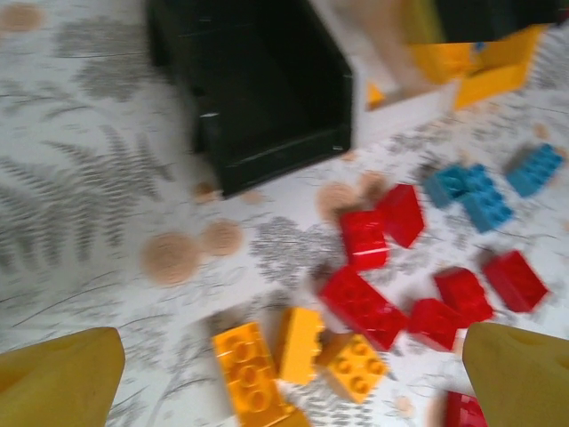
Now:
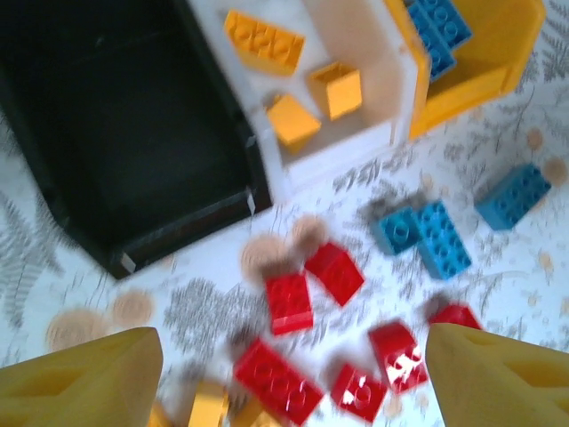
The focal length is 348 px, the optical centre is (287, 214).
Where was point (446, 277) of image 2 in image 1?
[495, 225]
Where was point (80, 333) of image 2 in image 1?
[173, 257]
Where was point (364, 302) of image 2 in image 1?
[426, 249]
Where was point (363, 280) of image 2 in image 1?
[425, 226]
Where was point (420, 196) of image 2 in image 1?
[459, 164]
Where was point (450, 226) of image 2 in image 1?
[491, 183]
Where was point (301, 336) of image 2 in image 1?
[376, 273]
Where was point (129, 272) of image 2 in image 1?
[235, 189]
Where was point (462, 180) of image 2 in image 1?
[491, 157]
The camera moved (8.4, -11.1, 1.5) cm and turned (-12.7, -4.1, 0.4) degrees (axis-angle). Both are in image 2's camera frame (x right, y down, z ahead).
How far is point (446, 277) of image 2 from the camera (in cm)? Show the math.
Same point in image 1: (495, 225)
Lens distortion: small
Corrected for the turn = (495, 225) rotated by (12.7, 4.1, -0.4) degrees = (535, 144)
Parallax in y = 144 - 277 = -133 px
Pixels from centre = 144 - 214 = -70 px
Depth = (focal length * move down - pixels from centre * move ahead) / parallax = (348 * (-11.1) - (-70) * 1.5) / (-133) = (-3862.8 - (-105)) / (-133) = -3757.8 / (-133) = 28.3 cm
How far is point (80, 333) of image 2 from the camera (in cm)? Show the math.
Same point in image 1: (173, 257)
Lens distortion: small
Corrected for the turn = (173, 257) rotated by (12.7, 4.1, -0.4) degrees = (200, 180)
Parallax in y = 180 - 333 = -153 px
Pixels from centre = 180 - 214 = -34 px
Depth = (focal length * move down - pixels from centre * move ahead) / parallax = (348 * (-11.1) - (-34) * 1.5) / (-153) = (-3862.8 - (-51)) / (-153) = -3811.8 / (-153) = 24.9 cm
